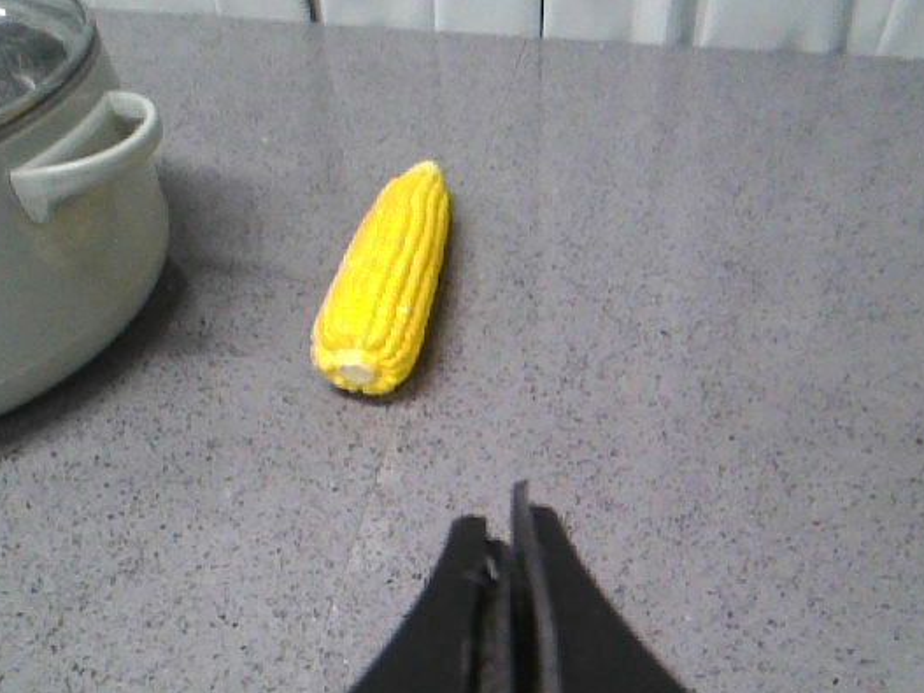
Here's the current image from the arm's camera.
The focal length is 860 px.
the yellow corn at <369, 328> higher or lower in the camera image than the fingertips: higher
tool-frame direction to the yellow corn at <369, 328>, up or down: down
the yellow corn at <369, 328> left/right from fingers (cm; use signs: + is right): -6.0
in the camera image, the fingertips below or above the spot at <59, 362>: below
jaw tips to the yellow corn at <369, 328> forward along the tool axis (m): 0.268
